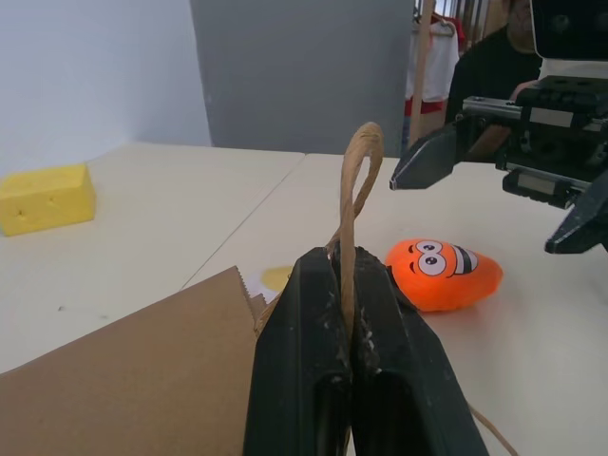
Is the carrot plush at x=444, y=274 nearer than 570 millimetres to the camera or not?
yes
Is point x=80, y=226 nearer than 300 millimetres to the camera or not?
no
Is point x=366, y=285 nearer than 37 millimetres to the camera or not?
no
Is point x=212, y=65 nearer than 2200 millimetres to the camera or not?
yes
